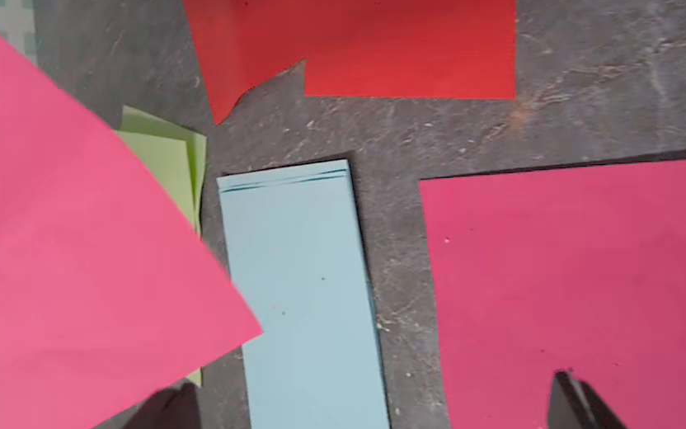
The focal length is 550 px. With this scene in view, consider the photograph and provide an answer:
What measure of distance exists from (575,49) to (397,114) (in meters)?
0.108

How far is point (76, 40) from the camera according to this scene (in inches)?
24.44

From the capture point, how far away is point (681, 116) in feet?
0.711

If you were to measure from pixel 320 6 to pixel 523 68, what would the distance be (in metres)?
0.145

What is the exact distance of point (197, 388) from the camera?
0.530m

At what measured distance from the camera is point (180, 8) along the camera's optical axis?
461 millimetres

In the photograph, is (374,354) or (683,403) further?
(374,354)

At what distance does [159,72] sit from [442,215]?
1.049 feet

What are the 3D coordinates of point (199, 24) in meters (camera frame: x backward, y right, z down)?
(-0.442, -0.118, -0.148)

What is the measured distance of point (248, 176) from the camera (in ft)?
1.392

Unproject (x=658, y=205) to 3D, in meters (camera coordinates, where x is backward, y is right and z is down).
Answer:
(-0.229, 0.132, -0.005)

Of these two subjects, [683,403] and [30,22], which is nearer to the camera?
[683,403]

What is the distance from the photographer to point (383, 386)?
1.184 feet

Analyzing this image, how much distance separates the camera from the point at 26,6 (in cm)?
74.7

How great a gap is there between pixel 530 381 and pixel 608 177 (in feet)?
0.343

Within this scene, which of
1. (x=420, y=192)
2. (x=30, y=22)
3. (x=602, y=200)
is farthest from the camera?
(x=30, y=22)

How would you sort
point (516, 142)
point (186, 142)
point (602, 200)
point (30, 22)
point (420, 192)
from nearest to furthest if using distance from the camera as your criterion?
point (602, 200) → point (516, 142) → point (420, 192) → point (186, 142) → point (30, 22)

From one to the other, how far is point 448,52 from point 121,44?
0.389 metres

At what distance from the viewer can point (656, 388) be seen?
0.246 m

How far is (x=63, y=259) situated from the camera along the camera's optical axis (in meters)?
0.169

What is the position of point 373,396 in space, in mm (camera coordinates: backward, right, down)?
(-367, 20, 102)

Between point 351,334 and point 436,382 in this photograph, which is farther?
point 351,334

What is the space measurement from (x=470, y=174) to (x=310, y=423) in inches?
8.57
